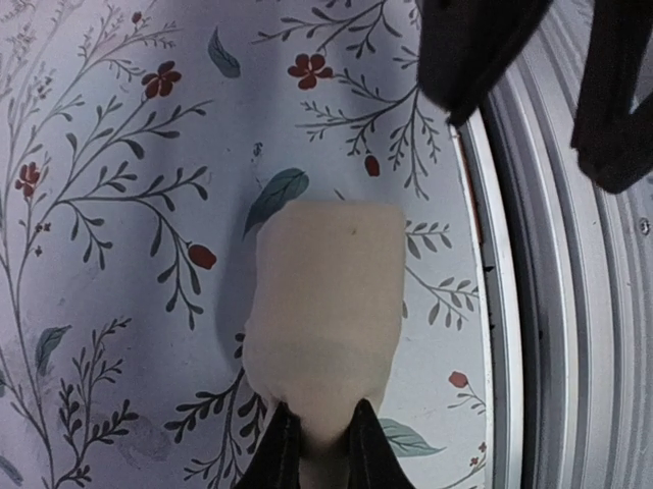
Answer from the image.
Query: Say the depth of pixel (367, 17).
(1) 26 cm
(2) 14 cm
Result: 2
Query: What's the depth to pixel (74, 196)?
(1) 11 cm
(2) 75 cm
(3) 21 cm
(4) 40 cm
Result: 1
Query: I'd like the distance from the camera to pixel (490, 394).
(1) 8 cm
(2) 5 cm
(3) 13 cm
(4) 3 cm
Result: 3
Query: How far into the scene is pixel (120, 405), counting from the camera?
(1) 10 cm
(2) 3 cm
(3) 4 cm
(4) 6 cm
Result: 1
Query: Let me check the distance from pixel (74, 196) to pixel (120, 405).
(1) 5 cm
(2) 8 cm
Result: 2
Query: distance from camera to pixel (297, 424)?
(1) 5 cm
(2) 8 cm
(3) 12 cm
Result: 2
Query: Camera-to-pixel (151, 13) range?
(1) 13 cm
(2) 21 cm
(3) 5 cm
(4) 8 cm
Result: 1
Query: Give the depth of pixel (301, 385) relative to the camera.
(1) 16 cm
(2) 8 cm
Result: 2
